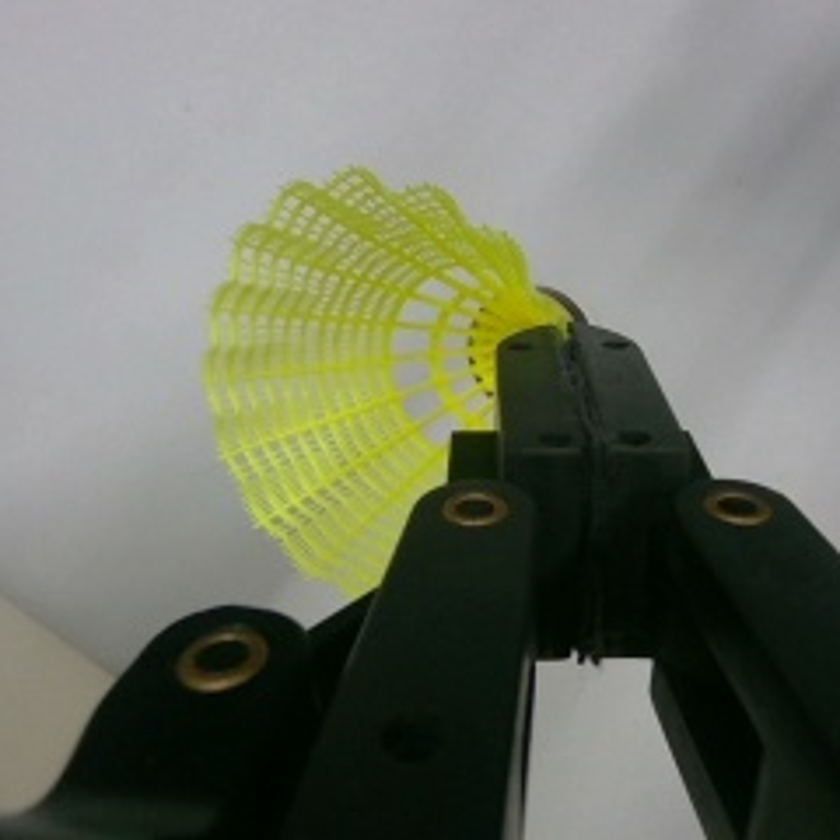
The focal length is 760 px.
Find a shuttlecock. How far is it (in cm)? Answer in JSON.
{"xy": [376, 292], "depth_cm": 17.4}
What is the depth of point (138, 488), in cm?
25.4
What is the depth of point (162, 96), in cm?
29.4
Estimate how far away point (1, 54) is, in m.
0.295
